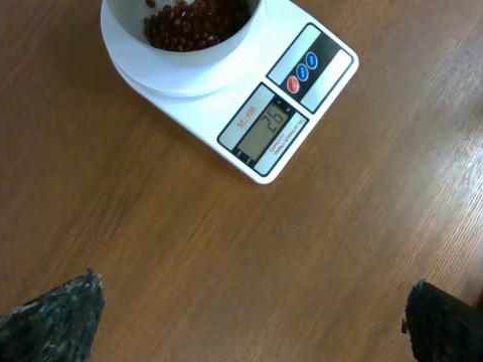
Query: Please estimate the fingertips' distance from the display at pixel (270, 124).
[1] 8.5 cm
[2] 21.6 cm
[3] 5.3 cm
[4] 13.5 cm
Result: [2] 21.6 cm
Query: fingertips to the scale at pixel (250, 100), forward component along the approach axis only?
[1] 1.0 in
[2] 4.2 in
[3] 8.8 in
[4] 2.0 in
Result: [3] 8.8 in
